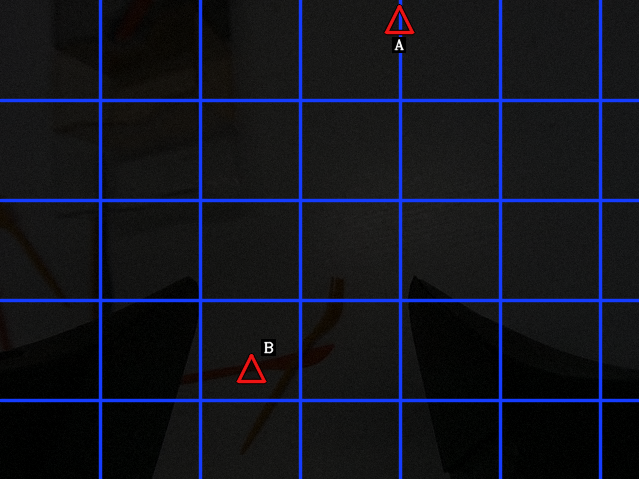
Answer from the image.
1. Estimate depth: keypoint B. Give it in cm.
34
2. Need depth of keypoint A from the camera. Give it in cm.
33
